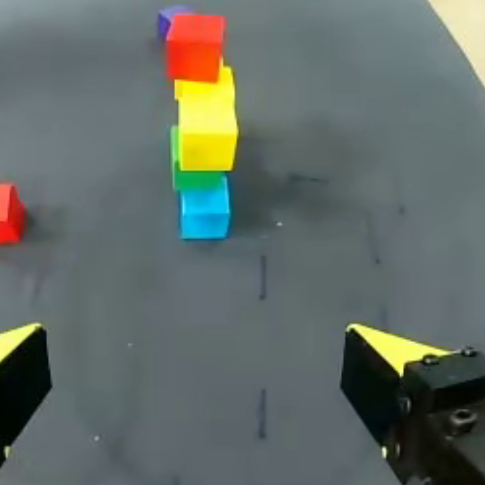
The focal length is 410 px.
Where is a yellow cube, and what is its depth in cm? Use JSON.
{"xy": [208, 119], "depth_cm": 21.7}
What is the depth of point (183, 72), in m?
0.231
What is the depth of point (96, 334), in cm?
22.7
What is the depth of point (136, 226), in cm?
27.6
